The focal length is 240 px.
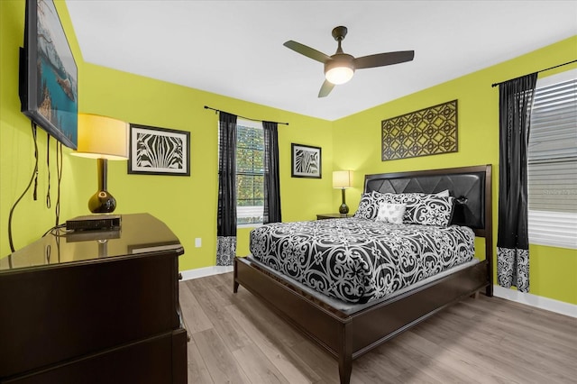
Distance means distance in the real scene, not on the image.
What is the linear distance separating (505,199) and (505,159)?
450 mm

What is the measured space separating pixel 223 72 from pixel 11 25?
7.11 ft

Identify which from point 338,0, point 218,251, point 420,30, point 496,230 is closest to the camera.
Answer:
point 338,0

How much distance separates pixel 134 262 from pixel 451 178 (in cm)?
352

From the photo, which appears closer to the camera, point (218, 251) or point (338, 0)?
point (338, 0)

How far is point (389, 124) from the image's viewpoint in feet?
12.8

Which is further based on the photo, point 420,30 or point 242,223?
point 242,223

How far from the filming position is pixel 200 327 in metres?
2.18

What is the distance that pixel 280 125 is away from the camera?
428cm

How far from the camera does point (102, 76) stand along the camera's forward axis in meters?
2.87

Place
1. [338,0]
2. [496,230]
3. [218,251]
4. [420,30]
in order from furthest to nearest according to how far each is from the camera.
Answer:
[218,251]
[496,230]
[420,30]
[338,0]

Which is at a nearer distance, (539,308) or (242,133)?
(539,308)

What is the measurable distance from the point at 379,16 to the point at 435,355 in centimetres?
272

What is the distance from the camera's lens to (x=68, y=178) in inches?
86.1

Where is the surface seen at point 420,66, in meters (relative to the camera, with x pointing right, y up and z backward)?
(1.56, 1.48, -2.87)

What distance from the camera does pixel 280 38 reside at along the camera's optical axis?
2.35 meters

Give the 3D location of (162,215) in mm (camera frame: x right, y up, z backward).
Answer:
(-1669, -317, -3225)

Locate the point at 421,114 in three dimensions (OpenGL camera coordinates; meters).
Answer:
(1.92, 1.12, -3.50)

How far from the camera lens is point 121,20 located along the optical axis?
2.12 meters

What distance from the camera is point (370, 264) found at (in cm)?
161

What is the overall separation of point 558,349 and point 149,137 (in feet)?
14.7

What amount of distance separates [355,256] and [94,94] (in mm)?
3349

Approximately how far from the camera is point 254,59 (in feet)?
8.98
